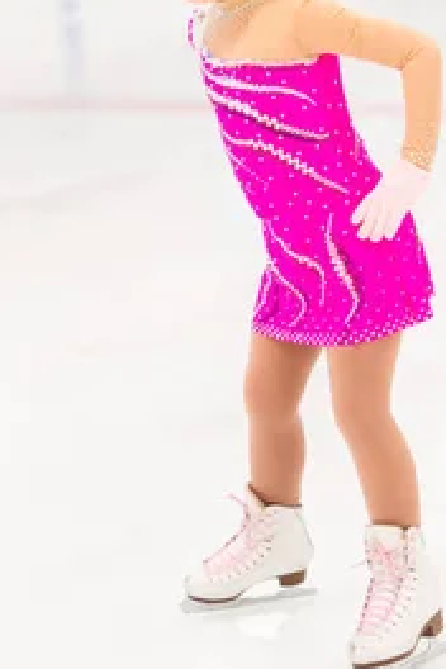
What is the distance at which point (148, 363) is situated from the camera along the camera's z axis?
18.5 feet

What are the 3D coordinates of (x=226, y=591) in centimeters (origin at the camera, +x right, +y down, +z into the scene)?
(0, 26, 390)

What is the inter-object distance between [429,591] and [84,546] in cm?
70

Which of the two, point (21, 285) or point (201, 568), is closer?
point (201, 568)

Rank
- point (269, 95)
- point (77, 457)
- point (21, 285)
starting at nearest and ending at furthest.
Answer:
point (269, 95) < point (77, 457) < point (21, 285)

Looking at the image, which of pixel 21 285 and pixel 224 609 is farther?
pixel 21 285

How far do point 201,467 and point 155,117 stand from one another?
5284 mm

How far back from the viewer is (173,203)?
7.88 m

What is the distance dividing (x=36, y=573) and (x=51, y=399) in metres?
1.23

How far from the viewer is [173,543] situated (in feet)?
14.0

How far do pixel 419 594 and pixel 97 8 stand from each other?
1099 centimetres

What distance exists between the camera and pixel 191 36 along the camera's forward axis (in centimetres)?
359

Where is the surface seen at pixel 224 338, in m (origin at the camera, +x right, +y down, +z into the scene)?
(0.00, 0.01, 5.91)

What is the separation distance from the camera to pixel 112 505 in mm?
4514

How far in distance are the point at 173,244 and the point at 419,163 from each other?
388cm

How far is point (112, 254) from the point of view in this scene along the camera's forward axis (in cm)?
702

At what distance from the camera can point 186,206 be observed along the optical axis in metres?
7.82

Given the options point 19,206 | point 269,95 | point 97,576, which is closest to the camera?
point 269,95

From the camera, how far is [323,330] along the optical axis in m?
3.50

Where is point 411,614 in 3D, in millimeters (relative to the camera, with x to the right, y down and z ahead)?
(177, 263, 3584)

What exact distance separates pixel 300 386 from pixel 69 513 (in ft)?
2.50

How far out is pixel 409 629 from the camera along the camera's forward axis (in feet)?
11.7

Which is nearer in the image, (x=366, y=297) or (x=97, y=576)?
(x=366, y=297)
